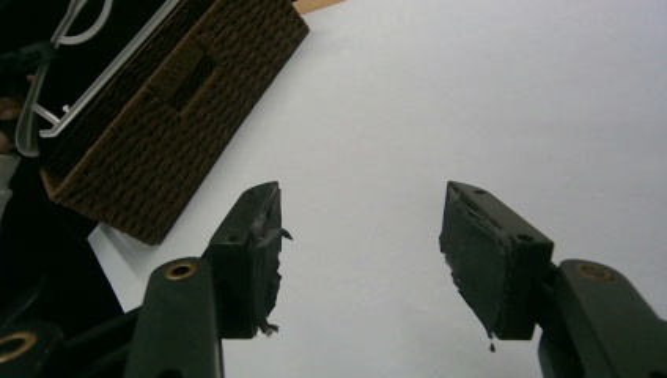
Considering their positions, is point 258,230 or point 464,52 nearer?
point 258,230

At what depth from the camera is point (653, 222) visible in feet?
0.509

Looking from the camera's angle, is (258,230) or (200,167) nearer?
(258,230)

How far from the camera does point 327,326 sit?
221mm

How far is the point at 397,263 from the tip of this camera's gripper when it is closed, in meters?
0.117

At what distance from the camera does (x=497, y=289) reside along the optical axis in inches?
2.92

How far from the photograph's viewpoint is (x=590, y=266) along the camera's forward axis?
66 mm

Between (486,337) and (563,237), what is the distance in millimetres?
64

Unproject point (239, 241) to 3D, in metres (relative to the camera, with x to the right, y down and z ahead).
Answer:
(-0.020, 0.011, 0.072)

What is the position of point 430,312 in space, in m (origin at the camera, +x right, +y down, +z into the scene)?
(0.054, 0.069, 0.190)

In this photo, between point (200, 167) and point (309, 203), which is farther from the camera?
point (200, 167)

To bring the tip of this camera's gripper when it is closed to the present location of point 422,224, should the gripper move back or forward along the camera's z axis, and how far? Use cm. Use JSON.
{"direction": "forward", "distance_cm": 11.0}

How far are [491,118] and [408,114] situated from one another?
0.231ft

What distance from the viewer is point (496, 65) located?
0.259m

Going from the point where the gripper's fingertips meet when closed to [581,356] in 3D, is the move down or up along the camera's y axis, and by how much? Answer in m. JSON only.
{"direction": "down", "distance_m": 0.020}

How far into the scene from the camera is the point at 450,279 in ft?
0.632

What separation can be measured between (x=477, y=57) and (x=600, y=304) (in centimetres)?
26.1

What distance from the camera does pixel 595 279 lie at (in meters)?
0.063

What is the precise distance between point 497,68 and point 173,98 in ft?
1.129

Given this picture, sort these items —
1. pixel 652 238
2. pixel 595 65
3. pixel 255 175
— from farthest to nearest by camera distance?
pixel 255 175
pixel 595 65
pixel 652 238

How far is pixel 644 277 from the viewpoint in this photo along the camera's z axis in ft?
0.482

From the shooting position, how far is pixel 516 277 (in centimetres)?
7.0

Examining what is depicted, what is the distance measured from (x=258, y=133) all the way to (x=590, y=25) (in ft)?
1.085

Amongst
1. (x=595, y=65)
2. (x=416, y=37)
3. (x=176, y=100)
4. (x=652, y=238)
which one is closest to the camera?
(x=652, y=238)

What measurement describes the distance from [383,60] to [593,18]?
0.174m

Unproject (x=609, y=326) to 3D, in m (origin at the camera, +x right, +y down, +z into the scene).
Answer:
(0.042, 0.021, 0.052)

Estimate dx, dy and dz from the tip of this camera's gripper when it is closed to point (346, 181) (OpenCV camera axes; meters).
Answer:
(0.003, -0.012, 0.172)
